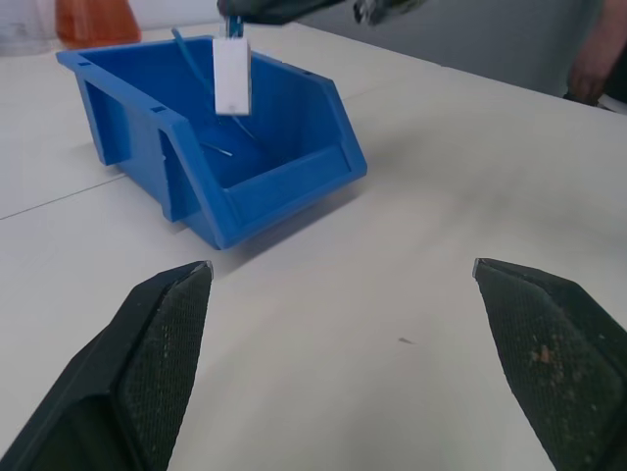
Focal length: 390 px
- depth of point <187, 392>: 8.1 cm
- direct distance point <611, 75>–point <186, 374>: 107.4 cm
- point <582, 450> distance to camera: 6.3 cm
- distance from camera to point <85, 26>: 53.8 cm
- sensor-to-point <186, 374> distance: 8.1 cm
